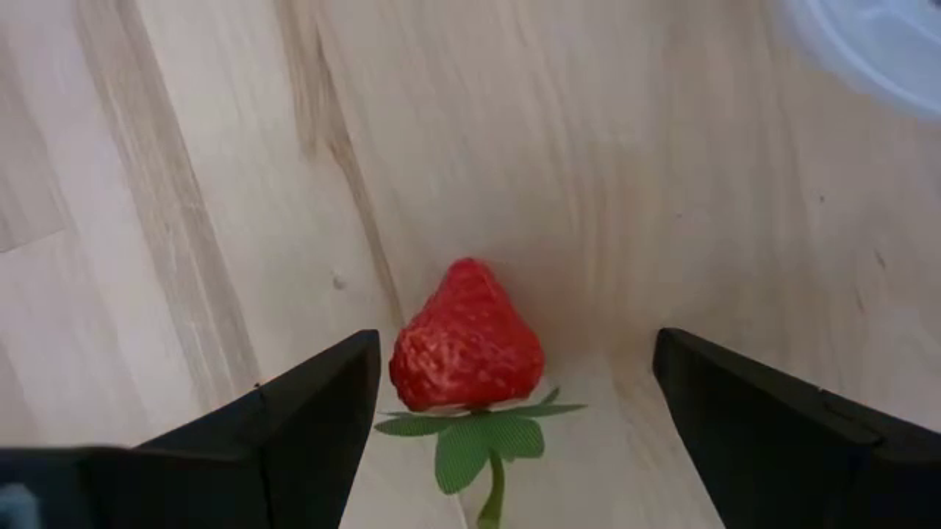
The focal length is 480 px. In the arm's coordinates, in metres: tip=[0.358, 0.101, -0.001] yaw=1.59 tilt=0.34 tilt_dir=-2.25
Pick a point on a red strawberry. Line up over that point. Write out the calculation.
Red strawberry: pixel (468, 359)
Spot straight below the gripper: (518, 347)
Error right in the picture ≈ -0.007 m
Error up in the picture ≈ 0.003 m
Picture right, in the arm's axes = (cos(yaw), sin(yaw)) = (cos(1.59), sin(1.59)) = (-0.019, 1.000)
Picture up, in the arm's axes = (-sin(yaw), cos(yaw)) = (-1.000, -0.019)
Move = error right · picture right + error up · picture up = -0.007 · (-0.019, 1.000) + 0.003 · (-1.000, -0.019) = (-0.003, -0.007) m
Target = tip + move = (0.358, 0.101) + (-0.003, -0.007) = (0.355, 0.094) m
Length of the move = √((-0.003)² + (-0.007)²) = 0.008 m
Already lined up (within 0.02 m)? 0.008 < 0.02, so yes
